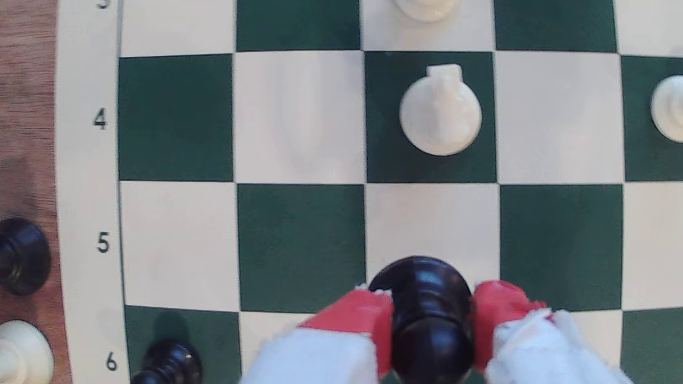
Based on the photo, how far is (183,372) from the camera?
8.27 inches

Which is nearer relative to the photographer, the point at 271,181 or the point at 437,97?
the point at 437,97

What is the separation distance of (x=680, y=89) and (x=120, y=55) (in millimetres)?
165

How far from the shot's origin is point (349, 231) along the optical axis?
0.213m

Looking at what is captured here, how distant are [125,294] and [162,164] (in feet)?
0.135

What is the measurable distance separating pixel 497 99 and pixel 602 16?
4.0 centimetres

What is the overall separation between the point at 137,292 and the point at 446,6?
0.123 metres

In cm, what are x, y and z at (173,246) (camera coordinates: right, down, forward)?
(-4.9, 1.6, 21.7)

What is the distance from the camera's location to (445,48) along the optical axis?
0.210 meters

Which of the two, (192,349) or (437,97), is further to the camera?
(192,349)

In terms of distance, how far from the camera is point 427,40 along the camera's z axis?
210 millimetres

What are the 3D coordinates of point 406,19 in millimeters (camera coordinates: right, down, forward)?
(18, -49, 210)

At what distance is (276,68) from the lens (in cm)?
21.3

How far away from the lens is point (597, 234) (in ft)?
0.681

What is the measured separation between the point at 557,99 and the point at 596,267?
50mm

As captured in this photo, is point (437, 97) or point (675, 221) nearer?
point (437, 97)

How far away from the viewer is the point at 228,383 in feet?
0.711

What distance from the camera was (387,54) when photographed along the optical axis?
0.211 metres

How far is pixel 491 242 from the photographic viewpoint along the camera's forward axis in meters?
0.210

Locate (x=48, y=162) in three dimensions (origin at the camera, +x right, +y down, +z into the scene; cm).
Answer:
(-9.3, -0.8, 22.1)
